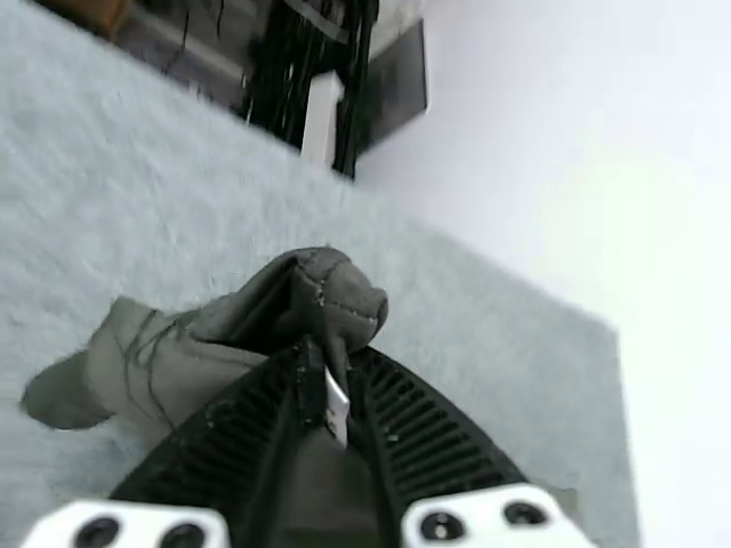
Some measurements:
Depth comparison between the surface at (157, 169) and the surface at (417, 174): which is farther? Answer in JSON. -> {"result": "surface at (417, 174)"}
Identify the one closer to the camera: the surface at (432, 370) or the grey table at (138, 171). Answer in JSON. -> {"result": "grey table at (138, 171)"}
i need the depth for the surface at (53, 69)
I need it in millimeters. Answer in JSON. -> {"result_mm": 347}
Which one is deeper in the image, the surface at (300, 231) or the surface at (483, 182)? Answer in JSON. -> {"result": "surface at (483, 182)"}
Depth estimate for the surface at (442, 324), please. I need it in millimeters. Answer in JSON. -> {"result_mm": 473}
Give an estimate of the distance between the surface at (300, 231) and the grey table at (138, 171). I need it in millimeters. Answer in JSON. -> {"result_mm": 126}
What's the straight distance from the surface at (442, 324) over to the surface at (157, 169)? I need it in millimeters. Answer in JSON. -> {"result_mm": 273}
